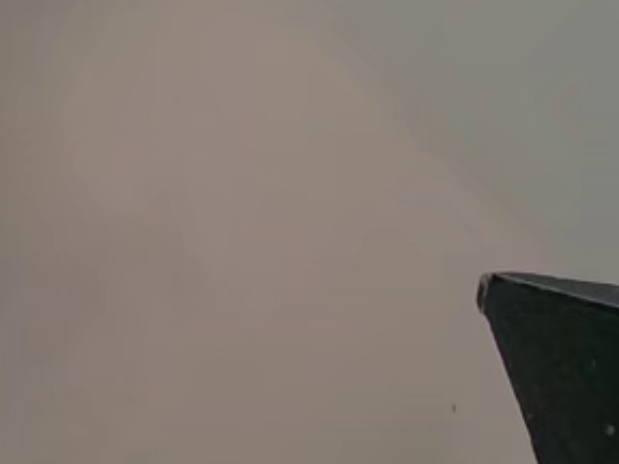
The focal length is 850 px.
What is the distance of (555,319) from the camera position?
0.09 metres

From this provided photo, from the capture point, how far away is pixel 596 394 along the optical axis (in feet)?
0.28

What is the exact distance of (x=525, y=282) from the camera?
9.8 centimetres

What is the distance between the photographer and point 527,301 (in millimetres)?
97

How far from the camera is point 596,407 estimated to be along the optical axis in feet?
0.28

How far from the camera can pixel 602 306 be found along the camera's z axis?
0.08 m

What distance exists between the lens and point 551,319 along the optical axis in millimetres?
92
